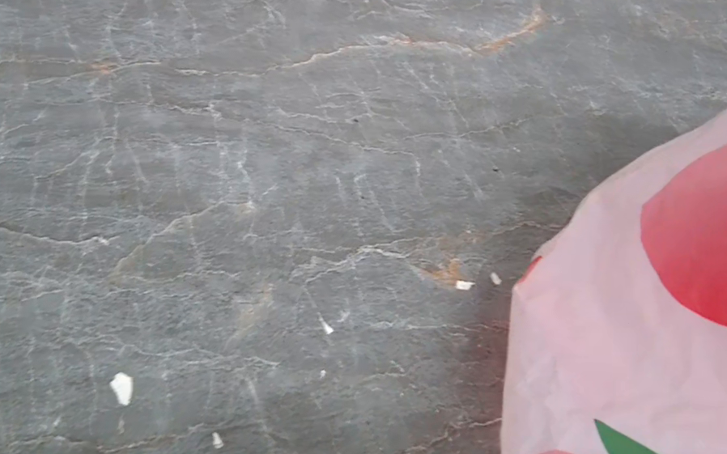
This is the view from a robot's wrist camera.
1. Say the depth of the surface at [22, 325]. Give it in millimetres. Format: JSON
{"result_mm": 162}
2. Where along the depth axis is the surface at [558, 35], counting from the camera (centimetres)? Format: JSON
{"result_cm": 35.7}
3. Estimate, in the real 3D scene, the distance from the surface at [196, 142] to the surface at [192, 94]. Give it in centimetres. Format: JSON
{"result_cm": 3.1}
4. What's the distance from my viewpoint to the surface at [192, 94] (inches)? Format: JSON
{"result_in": 9.9}
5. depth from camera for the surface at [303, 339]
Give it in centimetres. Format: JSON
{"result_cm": 18.6}
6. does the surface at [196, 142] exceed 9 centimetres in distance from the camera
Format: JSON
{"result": true}
